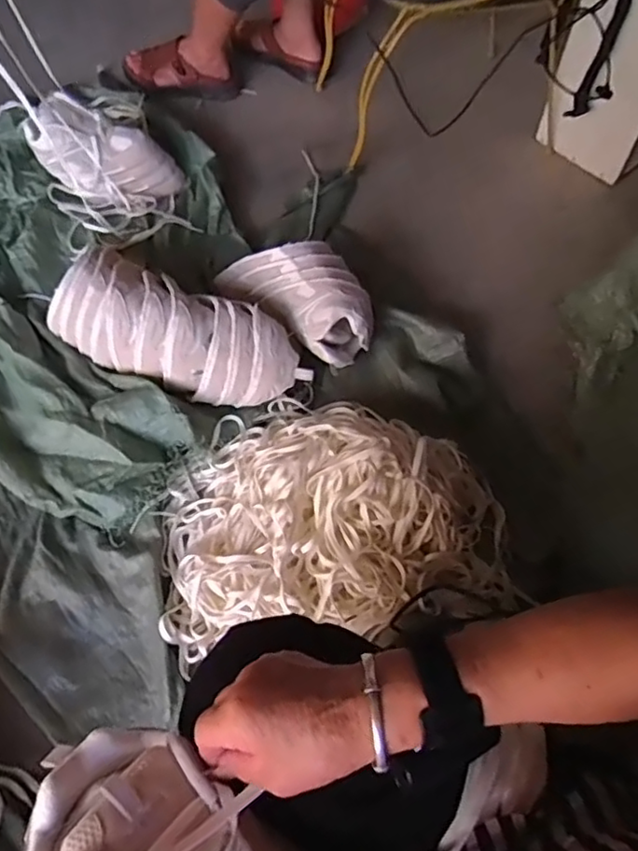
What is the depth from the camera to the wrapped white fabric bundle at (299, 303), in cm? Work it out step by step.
Edge pixels: (234, 262), (367, 350)
Actual span across the line of sight ≈ 27.1 cm
Span in the image = √((367 - 234)² + (350 - 262)²) = 159 px
Focal length ≈ 610 px
Depth = focal length · actual span / span in the image = 610 · 27.1 / 159 = 104.0 cm
